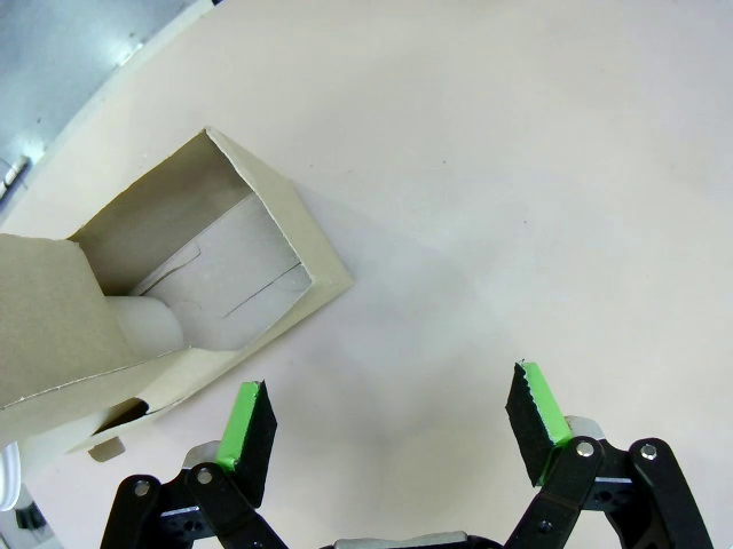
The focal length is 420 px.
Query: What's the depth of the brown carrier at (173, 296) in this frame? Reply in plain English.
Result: The brown carrier at (173, 296) is at a depth of 25.8 centimeters.
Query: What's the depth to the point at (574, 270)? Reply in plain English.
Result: The point at (574, 270) is at a depth of 22.2 centimeters.
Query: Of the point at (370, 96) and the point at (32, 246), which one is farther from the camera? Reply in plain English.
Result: From the camera's viewpoint, the farther of the point at (32, 246) and the point at (370, 96) is the point at (370, 96).
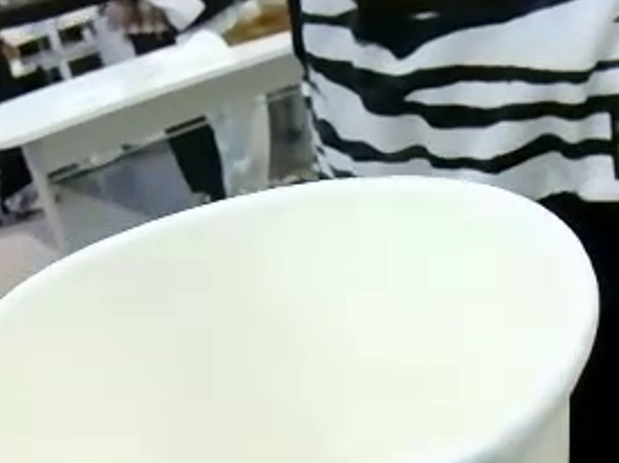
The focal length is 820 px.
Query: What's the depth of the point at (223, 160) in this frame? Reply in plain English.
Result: The point at (223, 160) is at a depth of 343.7 centimeters.
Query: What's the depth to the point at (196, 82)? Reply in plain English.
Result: The point at (196, 82) is at a depth of 160.7 centimeters.
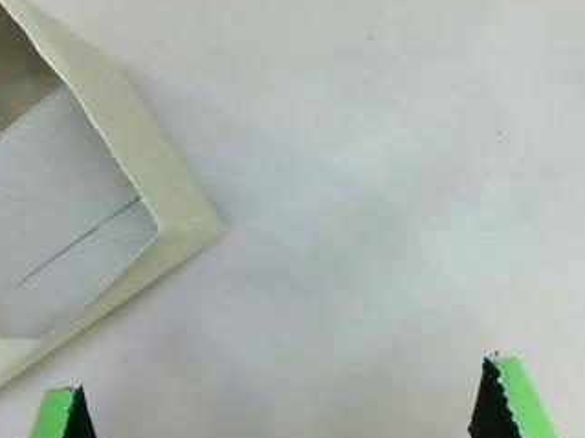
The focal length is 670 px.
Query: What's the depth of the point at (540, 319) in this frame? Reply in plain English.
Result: The point at (540, 319) is at a depth of 22.8 centimeters.
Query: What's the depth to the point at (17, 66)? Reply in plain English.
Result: The point at (17, 66) is at a depth of 21.4 centimeters.
